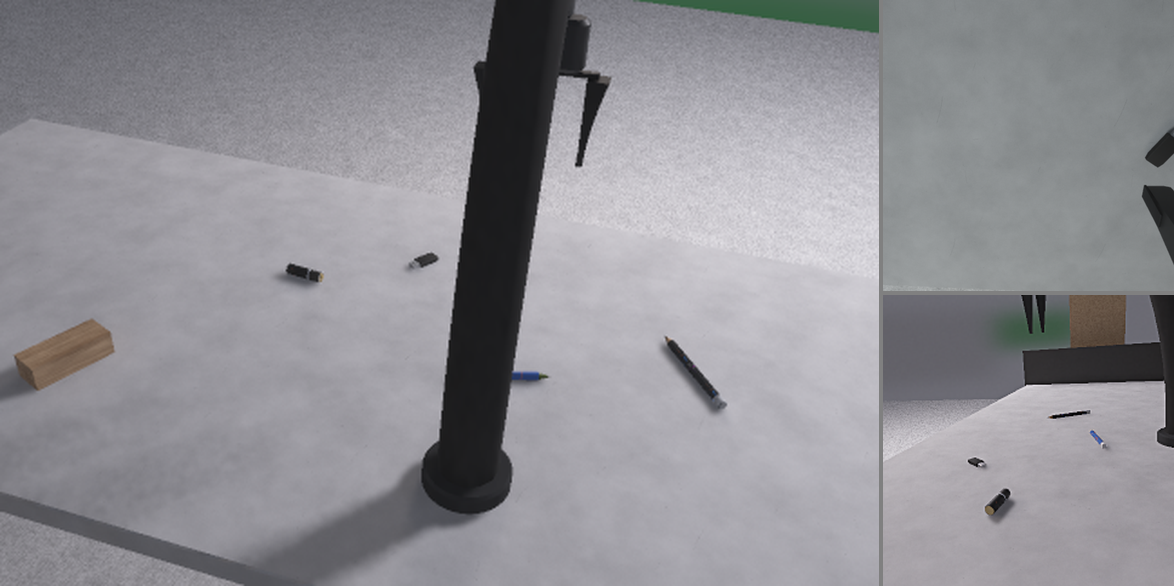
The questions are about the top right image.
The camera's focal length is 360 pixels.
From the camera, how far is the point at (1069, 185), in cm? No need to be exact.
38cm

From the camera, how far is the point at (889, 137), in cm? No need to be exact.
35cm

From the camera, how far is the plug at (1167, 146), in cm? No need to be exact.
35cm

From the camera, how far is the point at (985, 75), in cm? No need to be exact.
32cm

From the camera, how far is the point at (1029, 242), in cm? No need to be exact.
41cm

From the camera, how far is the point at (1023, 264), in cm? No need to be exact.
43cm

